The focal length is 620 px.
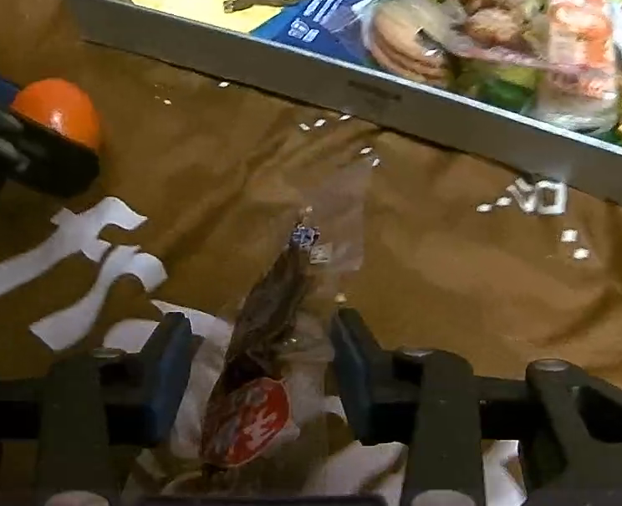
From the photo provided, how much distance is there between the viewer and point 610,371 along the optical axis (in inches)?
7.87

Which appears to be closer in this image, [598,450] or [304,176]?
[598,450]

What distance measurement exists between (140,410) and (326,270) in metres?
0.078

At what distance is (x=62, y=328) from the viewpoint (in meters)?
0.186

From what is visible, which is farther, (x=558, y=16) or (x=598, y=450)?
(x=558, y=16)

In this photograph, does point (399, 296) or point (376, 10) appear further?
point (376, 10)

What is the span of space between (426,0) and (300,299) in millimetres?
192

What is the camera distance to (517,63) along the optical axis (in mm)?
246

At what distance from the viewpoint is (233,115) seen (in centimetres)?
27.5

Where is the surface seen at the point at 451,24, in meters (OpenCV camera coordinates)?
(0.066, -0.103, 0.269)

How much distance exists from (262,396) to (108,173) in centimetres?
14.7

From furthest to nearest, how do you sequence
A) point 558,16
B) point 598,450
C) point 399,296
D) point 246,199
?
point 558,16 > point 246,199 > point 399,296 > point 598,450

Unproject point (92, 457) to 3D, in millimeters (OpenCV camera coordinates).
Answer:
(-24, 24, 65)

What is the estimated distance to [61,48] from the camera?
28.6 cm

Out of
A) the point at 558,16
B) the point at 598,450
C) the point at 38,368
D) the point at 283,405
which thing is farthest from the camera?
the point at 558,16

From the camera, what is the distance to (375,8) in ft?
0.909

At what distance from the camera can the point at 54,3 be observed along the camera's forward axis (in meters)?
0.302

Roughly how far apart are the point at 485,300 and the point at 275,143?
11.1cm

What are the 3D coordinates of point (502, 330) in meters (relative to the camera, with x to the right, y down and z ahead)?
(0.069, 0.029, 0.220)

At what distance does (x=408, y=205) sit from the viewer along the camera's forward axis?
0.256 meters

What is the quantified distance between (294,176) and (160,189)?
56 mm

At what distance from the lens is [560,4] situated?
0.910ft

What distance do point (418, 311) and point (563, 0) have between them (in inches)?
7.10
